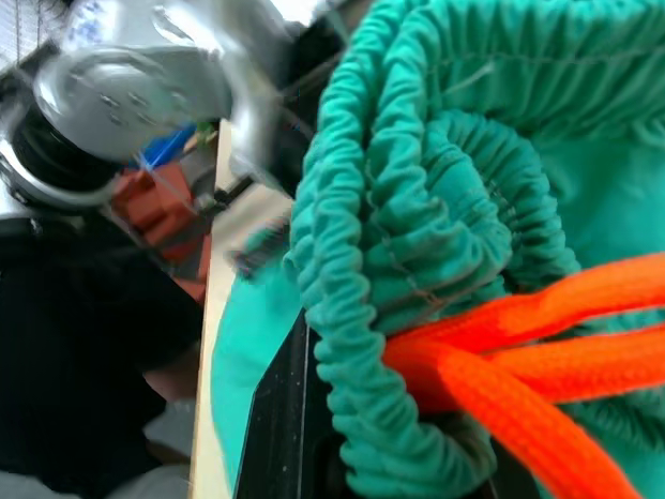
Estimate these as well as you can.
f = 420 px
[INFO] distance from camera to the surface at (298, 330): 6.9 cm
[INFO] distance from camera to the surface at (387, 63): 6.1 cm
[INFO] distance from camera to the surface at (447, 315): 6.3 cm
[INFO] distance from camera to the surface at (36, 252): 25.9 cm
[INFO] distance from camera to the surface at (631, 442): 7.8 cm
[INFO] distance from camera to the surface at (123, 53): 16.6 cm
